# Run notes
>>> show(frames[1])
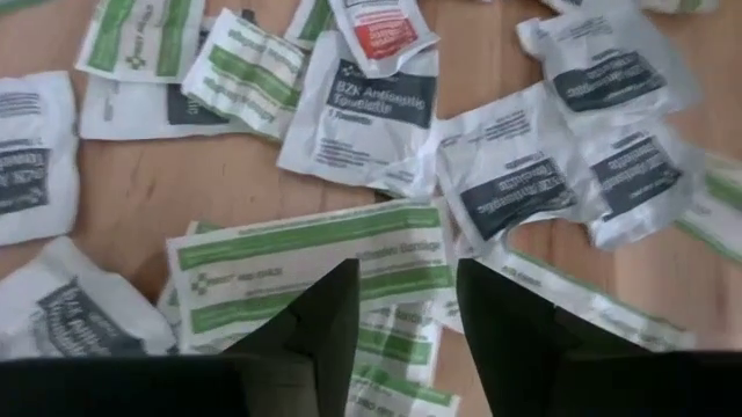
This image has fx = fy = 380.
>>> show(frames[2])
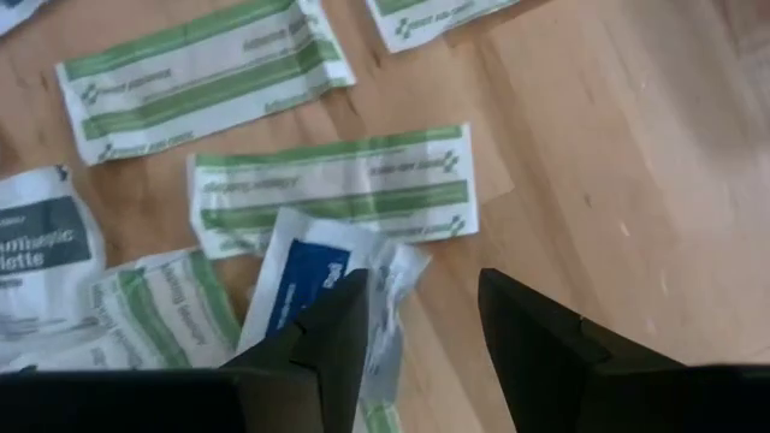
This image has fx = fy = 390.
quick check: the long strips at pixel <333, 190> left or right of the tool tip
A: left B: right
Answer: A: left
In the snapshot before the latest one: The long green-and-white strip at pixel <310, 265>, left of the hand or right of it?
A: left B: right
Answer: A: left
